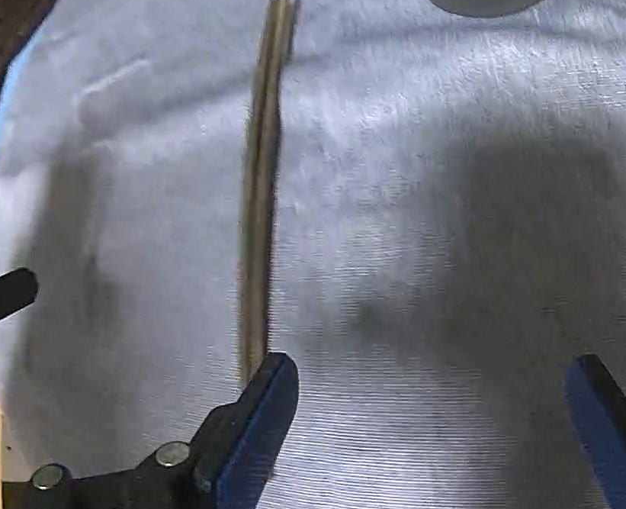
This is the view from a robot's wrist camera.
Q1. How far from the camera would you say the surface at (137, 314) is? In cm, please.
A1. The surface at (137, 314) sits about 23.4cm away.

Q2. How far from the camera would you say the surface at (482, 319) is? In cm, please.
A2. The surface at (482, 319) sits about 15.6cm away.

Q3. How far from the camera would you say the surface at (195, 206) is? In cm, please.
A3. The surface at (195, 206) sits about 23.4cm away.

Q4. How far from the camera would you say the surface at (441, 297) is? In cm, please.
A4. The surface at (441, 297) sits about 16.5cm away.

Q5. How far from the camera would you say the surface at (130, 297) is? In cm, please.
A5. The surface at (130, 297) sits about 24.0cm away.

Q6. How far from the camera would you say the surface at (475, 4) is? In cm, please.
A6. The surface at (475, 4) sits about 18.3cm away.

